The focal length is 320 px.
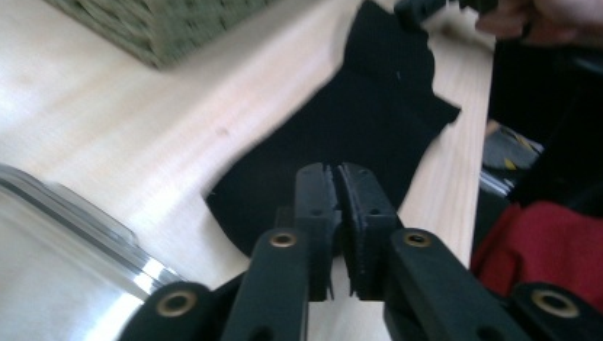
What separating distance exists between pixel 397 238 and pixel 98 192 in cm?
12.3

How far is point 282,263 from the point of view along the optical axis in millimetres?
63

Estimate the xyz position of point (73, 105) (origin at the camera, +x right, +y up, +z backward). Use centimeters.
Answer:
(-10.9, 3.1, -15.0)

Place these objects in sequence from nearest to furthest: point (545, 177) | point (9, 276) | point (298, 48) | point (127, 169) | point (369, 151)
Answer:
point (9, 276) → point (127, 169) → point (369, 151) → point (298, 48) → point (545, 177)

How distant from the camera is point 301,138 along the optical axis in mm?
182

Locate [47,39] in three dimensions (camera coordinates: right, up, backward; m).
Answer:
(-0.135, 0.070, -0.167)

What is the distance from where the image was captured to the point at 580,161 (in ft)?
1.19

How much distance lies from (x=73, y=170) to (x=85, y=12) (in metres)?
0.10

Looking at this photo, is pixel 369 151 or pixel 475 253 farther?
pixel 475 253

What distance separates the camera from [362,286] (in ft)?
0.26

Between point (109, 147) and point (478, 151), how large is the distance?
0.24 m

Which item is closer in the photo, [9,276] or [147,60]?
[9,276]

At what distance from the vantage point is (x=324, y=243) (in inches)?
3.00

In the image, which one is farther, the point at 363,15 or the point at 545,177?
the point at 545,177

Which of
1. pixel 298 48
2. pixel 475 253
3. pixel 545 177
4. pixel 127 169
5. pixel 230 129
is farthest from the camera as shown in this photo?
pixel 545 177

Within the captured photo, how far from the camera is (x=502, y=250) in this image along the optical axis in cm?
24.5

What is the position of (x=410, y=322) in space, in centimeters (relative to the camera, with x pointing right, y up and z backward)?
(2.3, -3.2, -6.6)

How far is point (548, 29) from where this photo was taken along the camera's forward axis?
0.968 ft

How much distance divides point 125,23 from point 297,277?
17.0 centimetres

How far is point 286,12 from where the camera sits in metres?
0.26

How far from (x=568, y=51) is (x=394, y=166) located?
25.6cm

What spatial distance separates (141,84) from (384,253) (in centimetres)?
15.7

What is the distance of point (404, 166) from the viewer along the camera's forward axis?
0.641 ft
